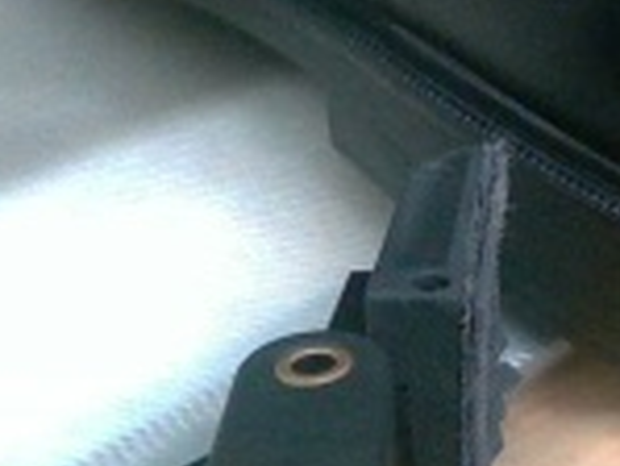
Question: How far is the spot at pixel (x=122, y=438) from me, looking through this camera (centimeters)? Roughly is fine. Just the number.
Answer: 16

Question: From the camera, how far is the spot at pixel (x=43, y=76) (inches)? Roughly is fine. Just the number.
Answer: 8

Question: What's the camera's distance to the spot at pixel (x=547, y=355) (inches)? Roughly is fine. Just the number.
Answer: 6

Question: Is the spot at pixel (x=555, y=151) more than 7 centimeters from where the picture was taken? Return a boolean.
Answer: True

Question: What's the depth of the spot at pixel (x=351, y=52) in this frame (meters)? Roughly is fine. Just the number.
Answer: 0.13

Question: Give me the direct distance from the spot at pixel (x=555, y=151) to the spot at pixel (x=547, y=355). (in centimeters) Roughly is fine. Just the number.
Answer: 5

